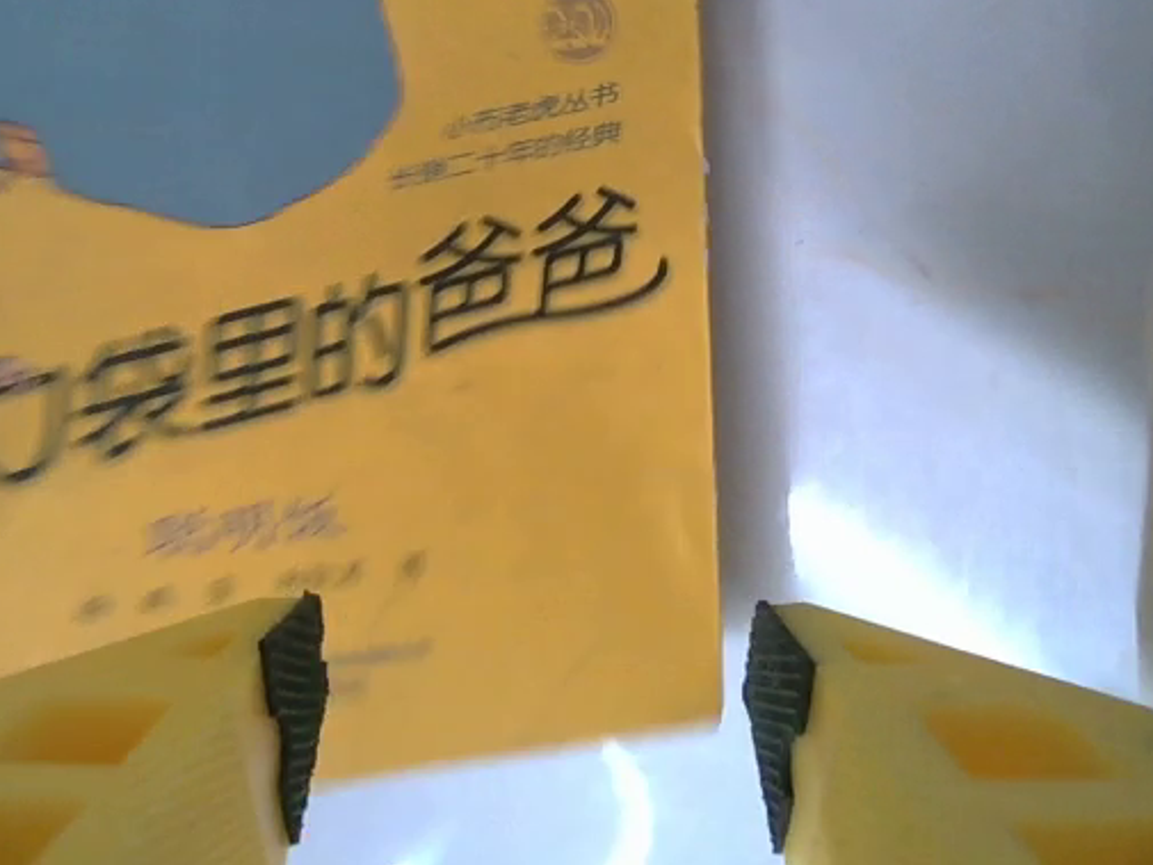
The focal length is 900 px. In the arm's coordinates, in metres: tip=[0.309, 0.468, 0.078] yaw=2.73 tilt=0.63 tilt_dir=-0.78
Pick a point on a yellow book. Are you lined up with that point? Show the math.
Yellow book: at (252, 247)
Where the gripper would land if lowered straight down: (703, 497)
Offset right in the picture ≈ -0.060 m
Offset up in the picture ≈ 0.034 m
Picture right, in the arm's axes = (cos(yaw), sin(yaw)) = (cos(2.73), sin(2.73)) = (-0.916, 0.400)
Picture up, in the arm's axes = (-sin(yaw), cos(yaw)) = (-0.400, -0.916)
Move = offset right × picture right + offset up × picture up = -0.060 × (-0.916, 0.400) + 0.034 × (-0.400, -0.916) = (0.041, -0.055) m
New position = tip + move = (0.309, 0.468) + (0.041, -0.055) = (0.350, 0.413) m
Distance to move = √(0.041² + (-0.055)²) = 0.069 m
Lined up (within 0.02 m)? 0.069 ≥ 0.02, so no
